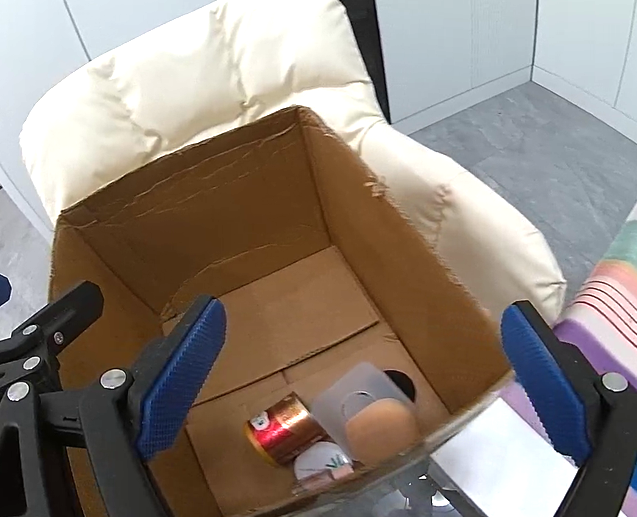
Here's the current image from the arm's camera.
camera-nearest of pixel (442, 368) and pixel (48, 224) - Pixel (442, 368).
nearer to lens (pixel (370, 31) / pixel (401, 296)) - Pixel (401, 296).
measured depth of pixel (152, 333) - 0.435 metres.
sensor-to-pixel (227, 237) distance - 0.433 metres.
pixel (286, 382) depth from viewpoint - 0.405 metres.
